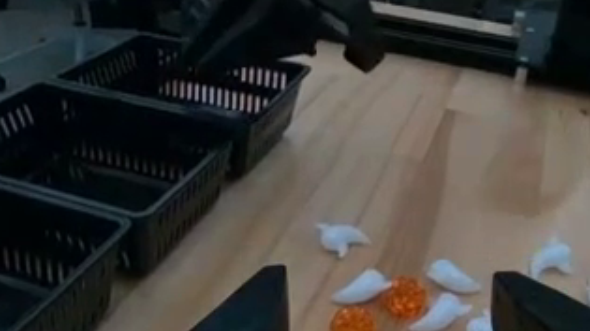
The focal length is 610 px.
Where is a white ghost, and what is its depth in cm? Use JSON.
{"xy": [364, 288], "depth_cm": 33.1}
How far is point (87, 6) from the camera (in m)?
2.521
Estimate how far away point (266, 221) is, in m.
0.383
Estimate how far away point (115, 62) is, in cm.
46.5
